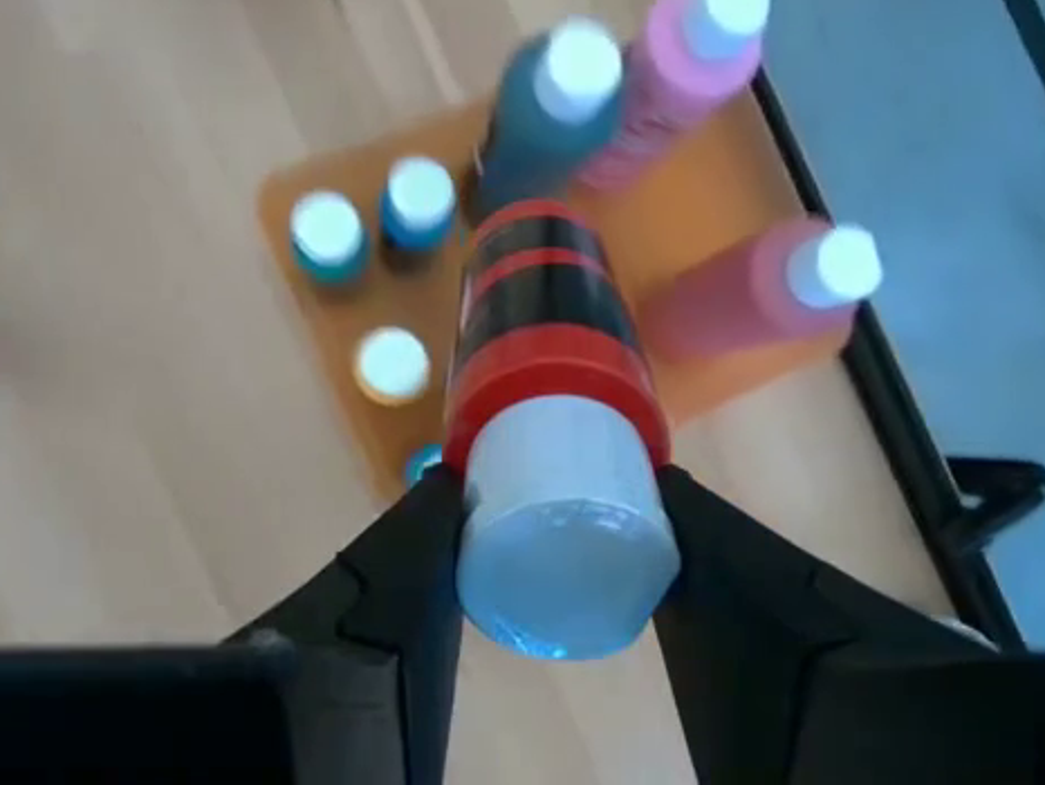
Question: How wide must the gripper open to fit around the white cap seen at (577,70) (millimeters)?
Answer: 29mm

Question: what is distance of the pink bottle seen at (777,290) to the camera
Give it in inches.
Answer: 11.3in

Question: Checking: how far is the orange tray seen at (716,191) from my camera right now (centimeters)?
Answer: 43.5cm

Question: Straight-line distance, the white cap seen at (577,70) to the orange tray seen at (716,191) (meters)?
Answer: 0.210m

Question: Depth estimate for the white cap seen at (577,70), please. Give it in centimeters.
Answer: 25.3cm

